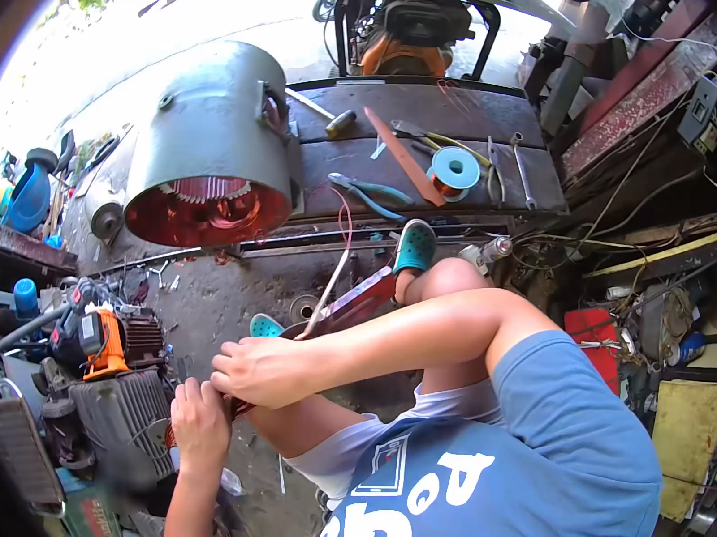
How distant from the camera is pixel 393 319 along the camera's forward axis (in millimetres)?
286

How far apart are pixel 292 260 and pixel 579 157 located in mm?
965

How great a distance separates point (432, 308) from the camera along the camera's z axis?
286 millimetres

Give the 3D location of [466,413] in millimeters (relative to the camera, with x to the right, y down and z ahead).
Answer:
(175, 243, 387)

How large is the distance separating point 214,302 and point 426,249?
772 millimetres

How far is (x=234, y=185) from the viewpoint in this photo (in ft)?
1.68

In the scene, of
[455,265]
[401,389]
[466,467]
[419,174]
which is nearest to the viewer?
[466,467]

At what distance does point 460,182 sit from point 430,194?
75mm

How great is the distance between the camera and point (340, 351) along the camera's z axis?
0.27 meters

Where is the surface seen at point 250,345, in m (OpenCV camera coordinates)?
(-0.130, 0.091, 0.305)

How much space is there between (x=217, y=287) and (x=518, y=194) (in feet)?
3.31

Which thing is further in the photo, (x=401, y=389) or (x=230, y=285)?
(x=230, y=285)

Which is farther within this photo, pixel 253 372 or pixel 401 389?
pixel 401 389

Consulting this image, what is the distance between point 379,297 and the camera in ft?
1.32

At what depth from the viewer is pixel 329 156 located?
23.06 inches

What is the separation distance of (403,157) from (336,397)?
755 mm

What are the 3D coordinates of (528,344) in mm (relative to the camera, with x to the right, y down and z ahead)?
(172, 78, 235)

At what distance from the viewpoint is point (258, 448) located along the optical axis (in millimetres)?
808

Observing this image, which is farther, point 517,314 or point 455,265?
point 455,265

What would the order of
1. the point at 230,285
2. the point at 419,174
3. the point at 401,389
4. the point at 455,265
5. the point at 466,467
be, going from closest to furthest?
the point at 466,467, the point at 455,265, the point at 419,174, the point at 401,389, the point at 230,285

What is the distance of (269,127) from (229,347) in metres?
0.32

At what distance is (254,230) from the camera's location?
0.51 meters

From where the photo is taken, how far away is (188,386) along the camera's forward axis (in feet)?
0.94
